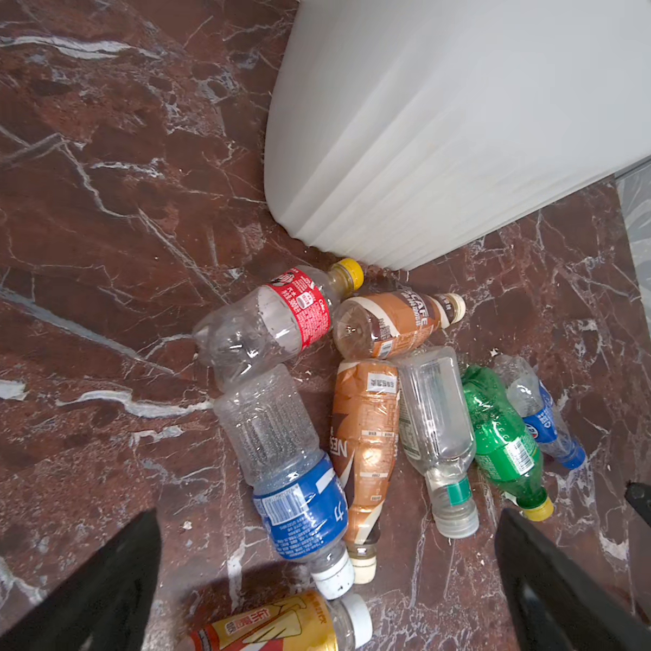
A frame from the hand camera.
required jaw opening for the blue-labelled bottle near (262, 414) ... 60 millimetres
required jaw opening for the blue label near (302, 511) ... 59 millimetres
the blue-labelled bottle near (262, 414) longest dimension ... 162 millimetres
